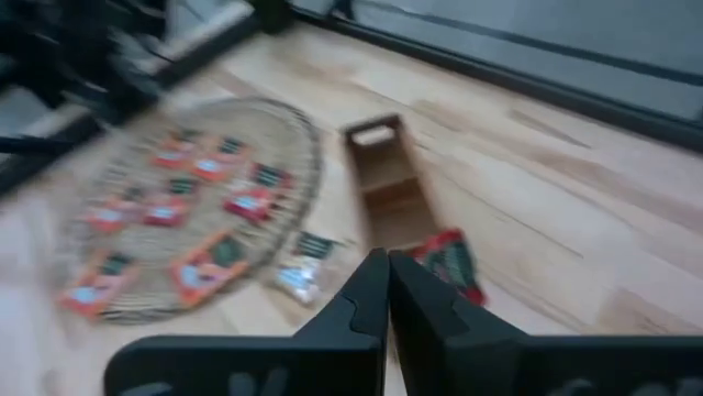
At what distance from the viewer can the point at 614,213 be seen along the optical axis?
343 mm

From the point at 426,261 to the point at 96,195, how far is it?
19.63 inches

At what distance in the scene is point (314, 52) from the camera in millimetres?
642

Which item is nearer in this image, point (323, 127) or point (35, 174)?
point (323, 127)

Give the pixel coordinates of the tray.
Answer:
(383, 180)

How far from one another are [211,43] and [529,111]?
61.6cm

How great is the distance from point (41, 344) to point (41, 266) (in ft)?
0.40

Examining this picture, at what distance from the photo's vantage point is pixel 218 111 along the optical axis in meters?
0.59

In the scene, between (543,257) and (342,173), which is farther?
(342,173)

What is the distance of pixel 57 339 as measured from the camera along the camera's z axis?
1.288ft

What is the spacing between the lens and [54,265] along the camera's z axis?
462 mm

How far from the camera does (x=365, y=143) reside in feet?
1.40

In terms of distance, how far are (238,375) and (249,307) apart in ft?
1.16

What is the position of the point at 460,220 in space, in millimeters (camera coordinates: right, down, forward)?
(113, 22, 374)

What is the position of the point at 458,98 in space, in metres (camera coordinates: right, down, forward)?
(0.145, -0.138, 0.487)

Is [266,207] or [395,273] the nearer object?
[395,273]

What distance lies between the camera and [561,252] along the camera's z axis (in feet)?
1.09

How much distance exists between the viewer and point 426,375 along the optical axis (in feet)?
0.22
